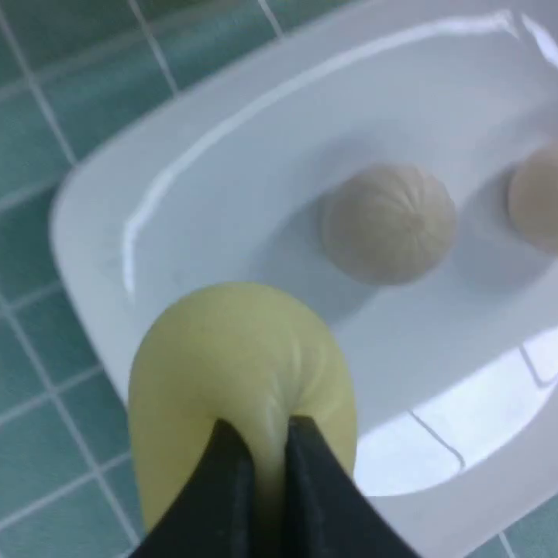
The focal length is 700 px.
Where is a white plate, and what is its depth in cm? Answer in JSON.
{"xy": [442, 84], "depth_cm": 29.7}
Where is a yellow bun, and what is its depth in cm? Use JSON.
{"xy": [239, 361], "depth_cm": 11.1}
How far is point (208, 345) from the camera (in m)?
0.115
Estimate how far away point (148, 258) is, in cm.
27.6
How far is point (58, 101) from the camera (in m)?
0.271
